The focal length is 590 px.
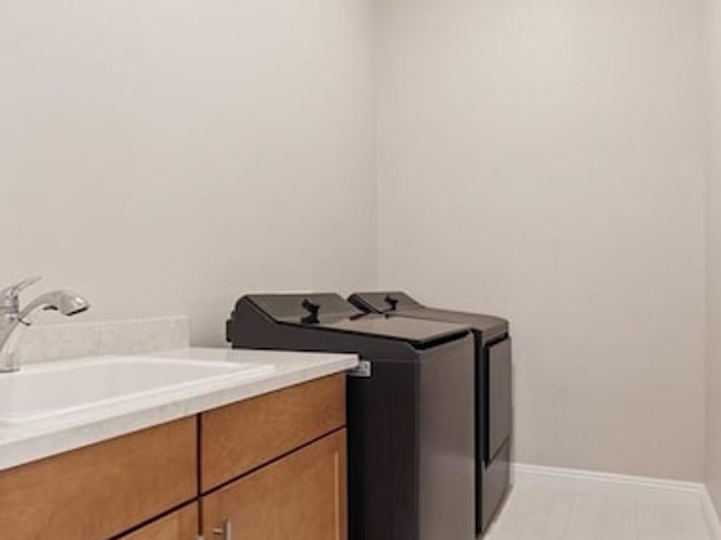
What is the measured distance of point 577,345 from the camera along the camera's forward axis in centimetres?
291

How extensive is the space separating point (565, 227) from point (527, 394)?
2.92ft

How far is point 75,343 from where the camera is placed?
1.62m

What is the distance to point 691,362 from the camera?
2.67 metres

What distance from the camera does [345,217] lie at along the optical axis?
10.0 ft

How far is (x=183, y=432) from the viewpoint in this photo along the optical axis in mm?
1049

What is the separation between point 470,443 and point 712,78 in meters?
1.86

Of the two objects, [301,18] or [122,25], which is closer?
[122,25]

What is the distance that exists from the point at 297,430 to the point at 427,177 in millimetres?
2177

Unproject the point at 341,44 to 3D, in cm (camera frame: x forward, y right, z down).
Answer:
(308, -8, -112)

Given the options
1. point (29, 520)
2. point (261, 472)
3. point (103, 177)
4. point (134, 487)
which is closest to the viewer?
point (29, 520)

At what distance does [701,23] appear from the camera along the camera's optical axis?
2.73 metres

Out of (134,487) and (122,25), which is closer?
(134,487)

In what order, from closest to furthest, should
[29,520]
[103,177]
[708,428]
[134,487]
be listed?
[29,520]
[134,487]
[103,177]
[708,428]

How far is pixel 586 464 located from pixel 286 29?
2.50 metres

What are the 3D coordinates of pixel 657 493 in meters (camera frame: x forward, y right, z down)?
(2.71, 1.45, 1.09)

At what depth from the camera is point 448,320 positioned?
252cm

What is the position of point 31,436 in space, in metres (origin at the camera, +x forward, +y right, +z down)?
(0.77, -0.41, 0.21)

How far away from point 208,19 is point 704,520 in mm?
2848

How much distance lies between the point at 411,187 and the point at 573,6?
1214 millimetres

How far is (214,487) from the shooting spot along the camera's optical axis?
1.12m

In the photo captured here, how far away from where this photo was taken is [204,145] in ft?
6.98

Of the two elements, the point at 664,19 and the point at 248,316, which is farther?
the point at 664,19
